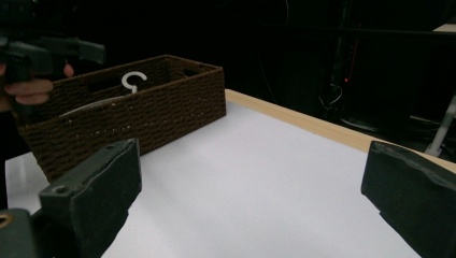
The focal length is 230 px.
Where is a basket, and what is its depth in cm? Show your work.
Pixel: (133, 113)
Edges: (25, 139), (224, 81)
Size in pixels = √((224 − 25)² + (139 − 81)²) = 207 px
Actual size ≈ 38.1 cm
Depth = focal length × actual size / size in pixels = 230 × 38.1 / 207 = 42.3 cm
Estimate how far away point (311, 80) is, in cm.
150.6
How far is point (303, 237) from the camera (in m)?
0.288
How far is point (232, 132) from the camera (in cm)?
52.0
